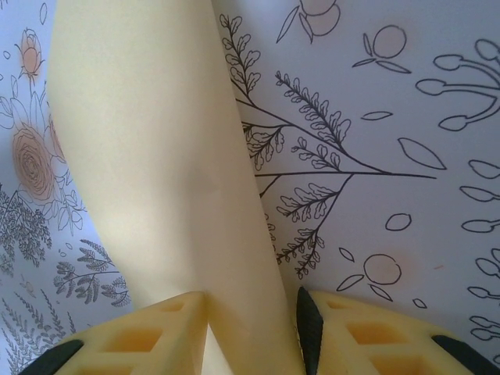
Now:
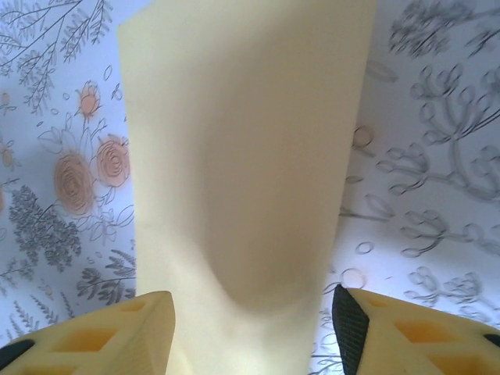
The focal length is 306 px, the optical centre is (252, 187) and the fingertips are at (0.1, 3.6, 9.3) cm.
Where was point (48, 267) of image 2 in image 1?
[25, 262]
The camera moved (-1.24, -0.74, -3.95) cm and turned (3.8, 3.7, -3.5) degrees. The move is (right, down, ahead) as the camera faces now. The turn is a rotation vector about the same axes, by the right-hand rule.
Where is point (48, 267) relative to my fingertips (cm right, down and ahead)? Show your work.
Same point in image 1: (25, 262)
Lens distortion: small
Corrected for the turn = (25, 262) rotated by (-3.8, -3.7, 3.5) degrees = (-17, 273)
Parallax in x = -17 - 48 = -65 px
Pixels from centre = -17 - 252 = -269 px
Depth = (focal length × move right - pixels from centre × move ahead) / parallax = (306 × (-1.24) - (-269) × (-3.95)) / (-65) = (-379.44 - 1062.55) / (-65) = -1441.99 / (-65) = 22.2 cm
Right of the camera ≈ -15.0 cm
Down from the camera ≈ 5.9 cm
From the fingertips = (right, down, depth) - fingertips = (-15.0, 5.9, 22.2) - (0.1, 3.6, 9.3) = (-15.1, 2.3, 12.9) cm
Would closing now pinch that exact spot? no
